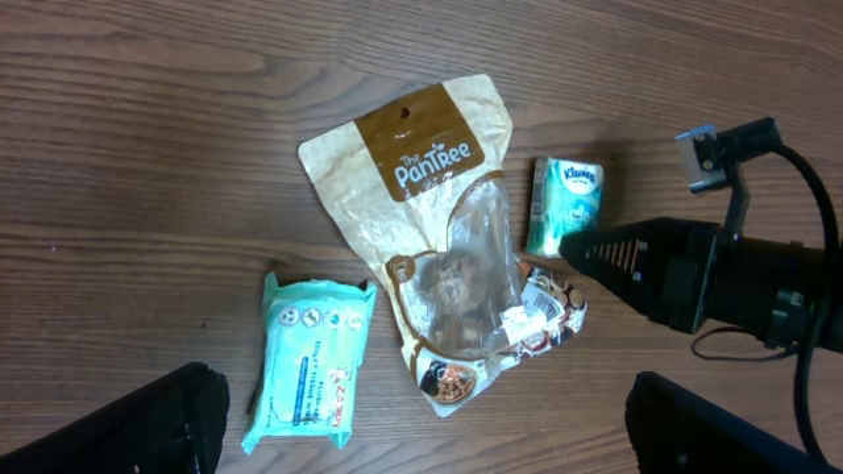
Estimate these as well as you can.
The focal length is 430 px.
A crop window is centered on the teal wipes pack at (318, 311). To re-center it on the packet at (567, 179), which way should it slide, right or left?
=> Right
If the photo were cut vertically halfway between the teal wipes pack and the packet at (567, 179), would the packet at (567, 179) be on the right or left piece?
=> Right
